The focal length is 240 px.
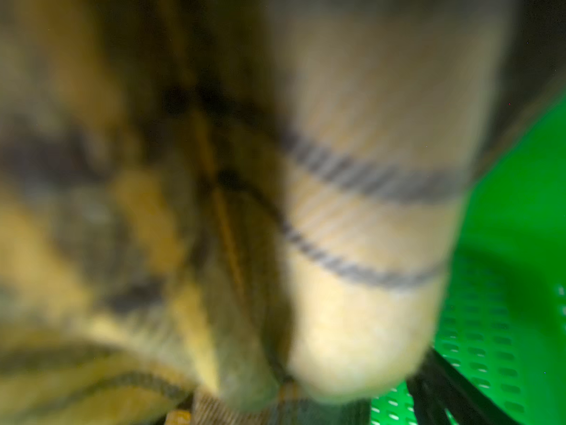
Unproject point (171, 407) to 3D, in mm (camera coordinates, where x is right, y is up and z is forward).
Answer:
(-34, -56, 74)

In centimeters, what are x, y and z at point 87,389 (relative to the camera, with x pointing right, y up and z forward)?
(-4.4, -3.7, 5.5)

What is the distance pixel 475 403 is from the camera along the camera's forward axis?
0.203ft

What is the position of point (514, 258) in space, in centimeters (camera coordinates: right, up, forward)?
(12.8, -2.4, 12.8)

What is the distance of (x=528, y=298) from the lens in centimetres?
12.1

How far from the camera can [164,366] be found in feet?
0.215

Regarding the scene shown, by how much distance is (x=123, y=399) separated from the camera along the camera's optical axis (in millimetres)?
64

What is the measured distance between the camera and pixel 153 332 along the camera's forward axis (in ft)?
0.157

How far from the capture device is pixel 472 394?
0.064 metres

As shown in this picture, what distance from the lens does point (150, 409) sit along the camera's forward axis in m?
0.068

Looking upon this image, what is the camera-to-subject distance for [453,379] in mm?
69

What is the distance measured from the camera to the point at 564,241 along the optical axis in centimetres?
11.4

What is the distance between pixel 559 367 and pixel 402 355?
4.43 inches
